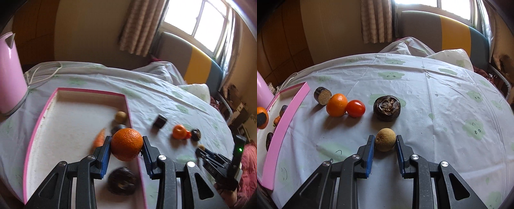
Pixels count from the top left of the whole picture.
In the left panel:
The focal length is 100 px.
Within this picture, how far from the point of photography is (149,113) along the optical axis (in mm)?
276

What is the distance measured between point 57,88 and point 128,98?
0.678 feet

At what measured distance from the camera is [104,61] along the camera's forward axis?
1.157 meters

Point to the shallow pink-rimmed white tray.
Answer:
(40,119)

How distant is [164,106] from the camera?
0.320 m

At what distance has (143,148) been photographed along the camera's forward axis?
0.330 feet

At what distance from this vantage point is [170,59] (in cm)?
85.8

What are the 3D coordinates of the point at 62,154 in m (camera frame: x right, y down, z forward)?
(-0.113, 0.076, 0.136)

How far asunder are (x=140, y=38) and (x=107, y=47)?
1.464 feet

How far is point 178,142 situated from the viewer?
229 millimetres

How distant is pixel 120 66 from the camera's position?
1.185 meters

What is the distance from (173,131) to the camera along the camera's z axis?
23.0 cm

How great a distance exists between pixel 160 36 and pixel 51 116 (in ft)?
3.940

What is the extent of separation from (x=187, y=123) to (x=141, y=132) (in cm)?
19.4

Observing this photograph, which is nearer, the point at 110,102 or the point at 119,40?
the point at 110,102

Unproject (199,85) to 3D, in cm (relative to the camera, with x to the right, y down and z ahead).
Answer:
(56.3, -20.2, 58.9)

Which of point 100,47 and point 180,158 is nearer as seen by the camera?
point 180,158

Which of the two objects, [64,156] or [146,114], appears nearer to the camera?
[64,156]
